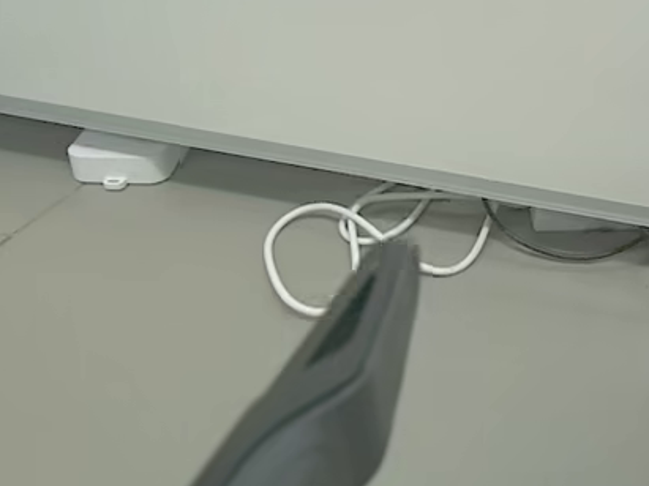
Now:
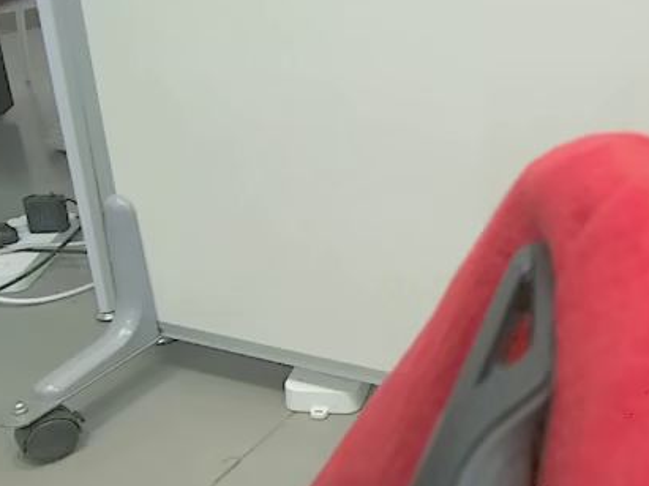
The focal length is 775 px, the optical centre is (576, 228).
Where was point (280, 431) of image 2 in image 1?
[63, 205]
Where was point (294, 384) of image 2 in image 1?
[81, 150]
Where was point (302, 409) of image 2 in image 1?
[93, 179]
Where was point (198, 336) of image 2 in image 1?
out of view
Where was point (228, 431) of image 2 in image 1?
out of view
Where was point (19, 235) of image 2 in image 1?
out of view
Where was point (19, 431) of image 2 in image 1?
out of view
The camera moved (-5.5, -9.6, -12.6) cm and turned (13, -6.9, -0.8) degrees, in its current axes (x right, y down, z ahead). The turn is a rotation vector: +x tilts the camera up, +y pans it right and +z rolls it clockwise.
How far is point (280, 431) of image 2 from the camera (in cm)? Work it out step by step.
Same point in image 1: (63, 205)
Lens distortion: small
Corrected for the turn = (63, 205) rotated by (-13, 6.9, 0.8) degrees = (180, 372)
Parallax in x = 180 - 280 = -100 px
Pixels from centre = 180 - 576 = -396 px
Depth = (focal length × move right - pixels from centre × move ahead) / parallax = (775 × (-5.5) - (-396) × (-12.6)) / (-100) = (-4262.5 - 4989.6) / (-100) = -9252.1 / (-100) = 92.5 cm
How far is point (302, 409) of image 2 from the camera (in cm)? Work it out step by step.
Same point in image 1: (93, 179)
Lens distortion: small
Corrected for the turn = (93, 179) rotated by (-13, 6.9, 0.8) degrees = (210, 348)
Parallax in x = 210 - 302 = -92 px
Pixels from centre = 210 - 576 = -366 px
Depth = (focal length × move right - pixels from centre × move ahead) / parallax = (775 × (-5.5) - (-366) × (-12.6)) / (-92) = (-4262.5 - 4611.6) / (-92) = -8874.1 / (-92) = 96.5 cm
